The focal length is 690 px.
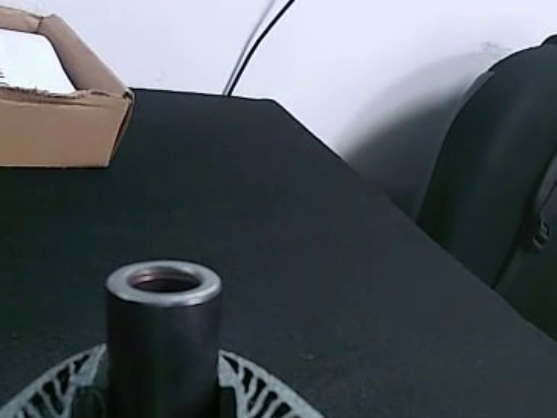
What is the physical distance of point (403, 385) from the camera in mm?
375

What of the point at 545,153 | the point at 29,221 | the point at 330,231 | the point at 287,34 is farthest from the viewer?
the point at 545,153

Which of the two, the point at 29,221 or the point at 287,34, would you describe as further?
the point at 287,34

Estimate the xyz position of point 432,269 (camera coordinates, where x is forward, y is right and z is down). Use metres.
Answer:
(0.509, 0.108, 0.043)

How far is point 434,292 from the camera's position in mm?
480

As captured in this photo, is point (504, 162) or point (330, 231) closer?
point (330, 231)

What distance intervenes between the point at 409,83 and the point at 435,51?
0.151 ft

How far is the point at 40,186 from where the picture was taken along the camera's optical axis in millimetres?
391

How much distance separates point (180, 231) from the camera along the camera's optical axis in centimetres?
41.4

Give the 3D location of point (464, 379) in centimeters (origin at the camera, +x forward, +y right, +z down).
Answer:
(40.4, 10.4, 9.6)

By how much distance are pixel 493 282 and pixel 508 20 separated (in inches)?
13.38

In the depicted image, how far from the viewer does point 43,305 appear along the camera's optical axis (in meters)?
0.31

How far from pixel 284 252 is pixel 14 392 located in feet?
0.71

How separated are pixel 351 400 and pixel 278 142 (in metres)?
0.30

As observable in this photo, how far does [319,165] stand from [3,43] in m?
0.28

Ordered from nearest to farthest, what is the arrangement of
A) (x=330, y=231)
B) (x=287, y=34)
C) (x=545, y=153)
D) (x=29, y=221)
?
(x=29, y=221) → (x=330, y=231) → (x=287, y=34) → (x=545, y=153)

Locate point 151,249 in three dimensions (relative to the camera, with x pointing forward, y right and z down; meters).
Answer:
(0.384, -0.071, 0.023)

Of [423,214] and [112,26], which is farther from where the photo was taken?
[423,214]

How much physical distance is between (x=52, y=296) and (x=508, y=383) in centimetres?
26.7

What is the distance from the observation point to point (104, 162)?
1.429 feet

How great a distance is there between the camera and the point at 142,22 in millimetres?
544

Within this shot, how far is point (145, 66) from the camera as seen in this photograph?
57.0 centimetres

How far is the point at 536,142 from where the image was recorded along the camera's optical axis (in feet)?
2.75
